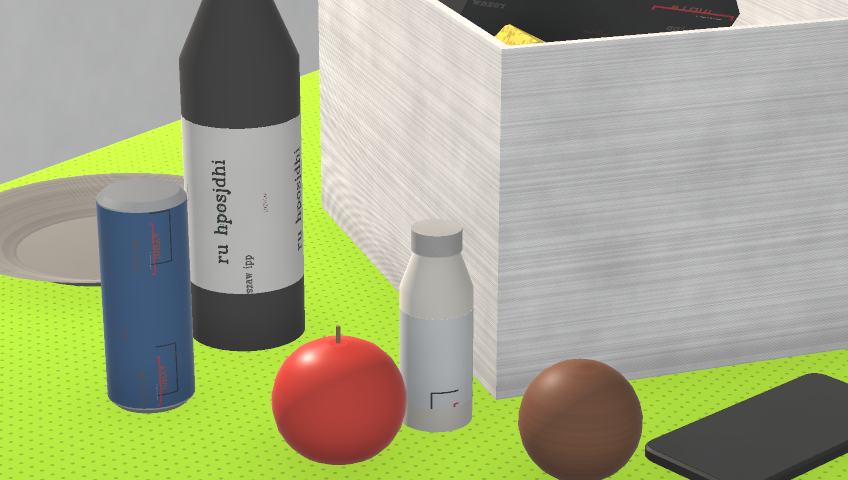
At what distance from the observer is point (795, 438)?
110.6 cm

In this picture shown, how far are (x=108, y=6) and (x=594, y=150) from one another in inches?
27.75

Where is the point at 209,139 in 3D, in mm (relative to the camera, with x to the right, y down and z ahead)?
(-134, -63, 1198)

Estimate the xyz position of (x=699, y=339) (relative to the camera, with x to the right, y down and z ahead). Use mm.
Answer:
(173, 63, 1209)

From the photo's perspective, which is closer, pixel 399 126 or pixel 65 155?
pixel 399 126

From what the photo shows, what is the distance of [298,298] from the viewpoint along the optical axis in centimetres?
125.5

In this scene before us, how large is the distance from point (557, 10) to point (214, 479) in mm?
412

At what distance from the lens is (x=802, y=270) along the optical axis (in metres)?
1.22

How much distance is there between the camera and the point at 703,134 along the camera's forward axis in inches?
45.69

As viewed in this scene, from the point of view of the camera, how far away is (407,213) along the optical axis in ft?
4.27

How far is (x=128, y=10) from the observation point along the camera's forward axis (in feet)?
5.69

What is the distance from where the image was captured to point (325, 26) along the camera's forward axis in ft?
4.73

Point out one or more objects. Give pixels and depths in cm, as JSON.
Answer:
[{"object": "ball", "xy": [580, 420], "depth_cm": 103.2}]

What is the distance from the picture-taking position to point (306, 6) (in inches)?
77.08

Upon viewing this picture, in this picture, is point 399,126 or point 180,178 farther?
point 180,178

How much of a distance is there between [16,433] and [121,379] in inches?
2.70

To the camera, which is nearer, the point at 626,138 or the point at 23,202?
the point at 626,138

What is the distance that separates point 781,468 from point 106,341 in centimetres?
40.2
